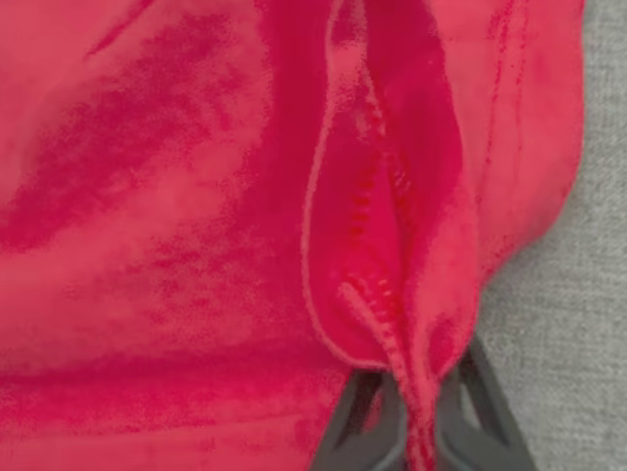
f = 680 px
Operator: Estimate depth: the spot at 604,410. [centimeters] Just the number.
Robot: 10.4
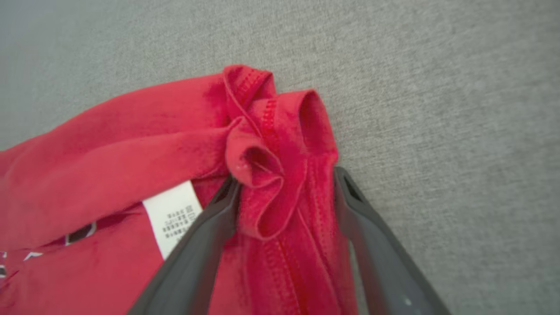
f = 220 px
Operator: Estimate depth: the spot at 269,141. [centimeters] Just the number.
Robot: 9.3
